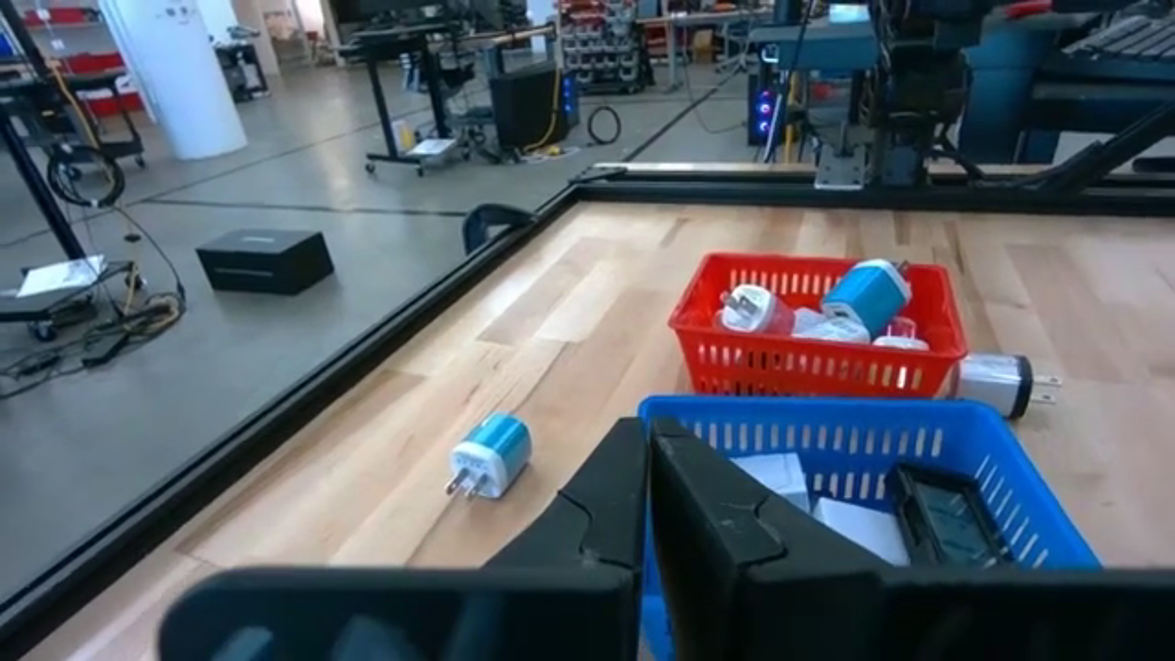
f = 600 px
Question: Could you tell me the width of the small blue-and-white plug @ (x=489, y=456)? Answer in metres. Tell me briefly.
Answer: From the image, the width of the small blue-and-white plug @ (x=489, y=456) is estimated at 0.042 metres.

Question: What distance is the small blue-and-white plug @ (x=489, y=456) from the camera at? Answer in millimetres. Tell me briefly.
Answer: The distance between the lens and the small blue-and-white plug @ (x=489, y=456) is 303 millimetres.

